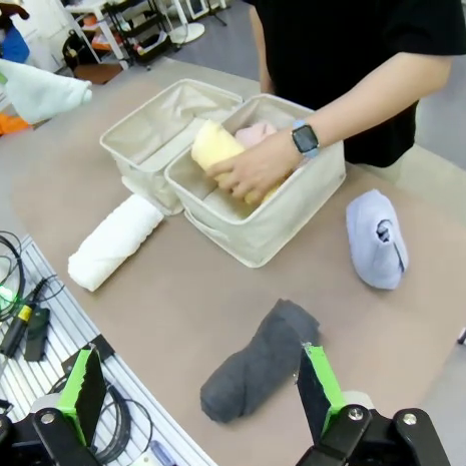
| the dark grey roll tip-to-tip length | 210 mm. |
